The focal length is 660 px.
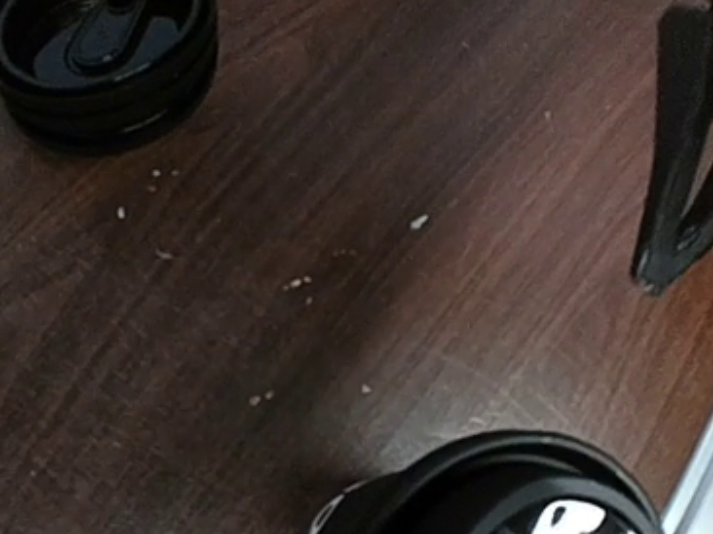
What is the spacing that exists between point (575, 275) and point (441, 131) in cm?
9.3

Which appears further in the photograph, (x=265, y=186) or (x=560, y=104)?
(x=560, y=104)

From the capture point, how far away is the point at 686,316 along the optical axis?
0.32 meters

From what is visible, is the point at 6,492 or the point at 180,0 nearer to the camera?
the point at 6,492

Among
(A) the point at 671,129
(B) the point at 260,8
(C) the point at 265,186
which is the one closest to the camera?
(A) the point at 671,129

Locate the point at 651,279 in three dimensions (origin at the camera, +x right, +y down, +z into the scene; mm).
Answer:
(81, 2, 169)

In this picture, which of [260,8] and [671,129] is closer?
[671,129]

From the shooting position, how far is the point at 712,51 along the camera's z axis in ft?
0.49

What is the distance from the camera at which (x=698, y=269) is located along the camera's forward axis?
1.074ft

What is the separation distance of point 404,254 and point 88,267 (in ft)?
0.42

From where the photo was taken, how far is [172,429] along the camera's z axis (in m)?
0.23

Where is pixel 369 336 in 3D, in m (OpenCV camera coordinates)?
(0.005, 0.028, 0.262)

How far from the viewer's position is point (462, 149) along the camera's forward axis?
0.30 metres

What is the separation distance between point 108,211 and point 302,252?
0.264 ft

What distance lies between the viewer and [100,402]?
22.6 centimetres

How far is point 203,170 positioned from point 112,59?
6.0cm

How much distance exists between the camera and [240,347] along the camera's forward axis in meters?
0.25

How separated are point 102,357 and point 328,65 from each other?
0.16m

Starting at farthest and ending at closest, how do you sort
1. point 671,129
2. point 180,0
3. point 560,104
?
point 560,104, point 180,0, point 671,129

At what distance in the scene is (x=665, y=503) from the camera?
0.918 feet

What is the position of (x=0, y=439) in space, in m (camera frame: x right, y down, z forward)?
(-0.132, 0.059, 0.211)

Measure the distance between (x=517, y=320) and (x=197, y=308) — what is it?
138 millimetres

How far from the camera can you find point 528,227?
30.0 cm
